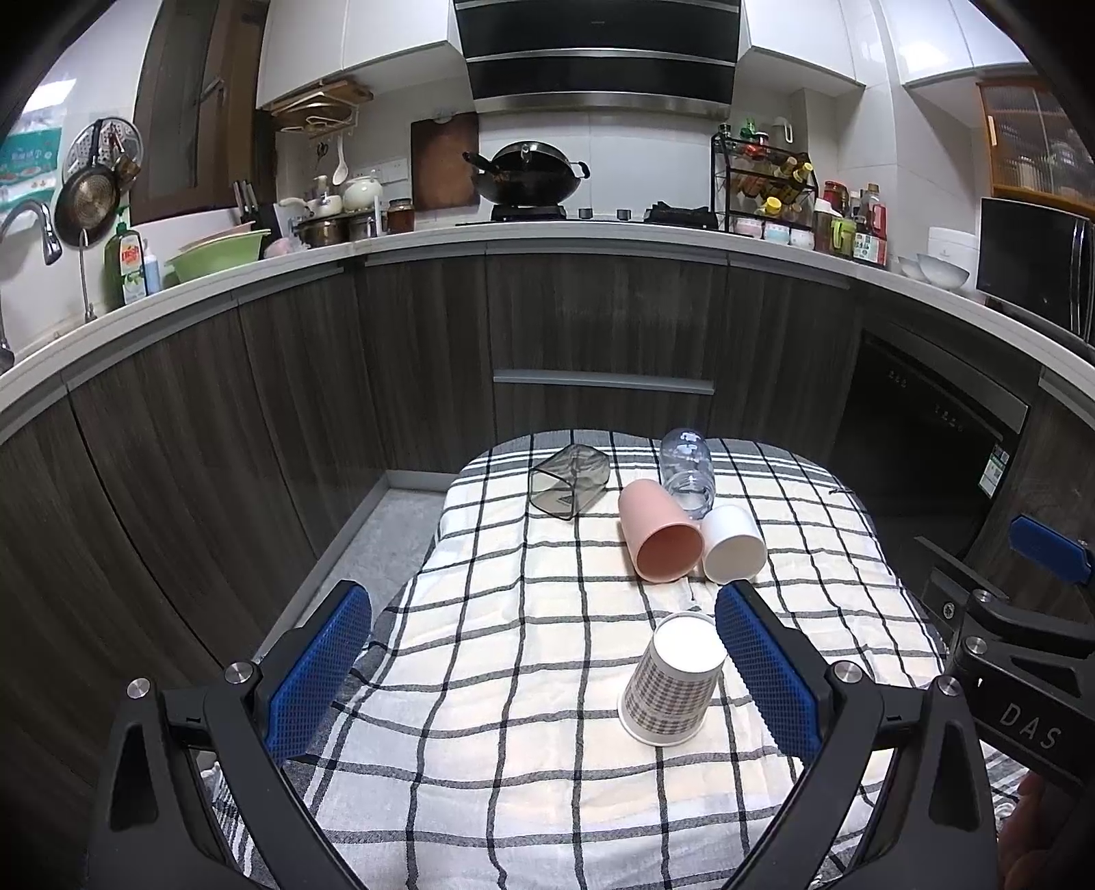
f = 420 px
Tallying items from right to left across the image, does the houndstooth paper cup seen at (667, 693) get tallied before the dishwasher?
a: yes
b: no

b

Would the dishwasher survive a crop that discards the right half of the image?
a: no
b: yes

a

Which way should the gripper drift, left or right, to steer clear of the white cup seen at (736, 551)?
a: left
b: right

a

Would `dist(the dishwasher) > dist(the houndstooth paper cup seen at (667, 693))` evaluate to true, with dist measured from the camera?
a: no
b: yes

b

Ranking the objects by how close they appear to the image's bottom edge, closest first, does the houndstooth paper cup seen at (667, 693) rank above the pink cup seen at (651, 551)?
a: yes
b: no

a

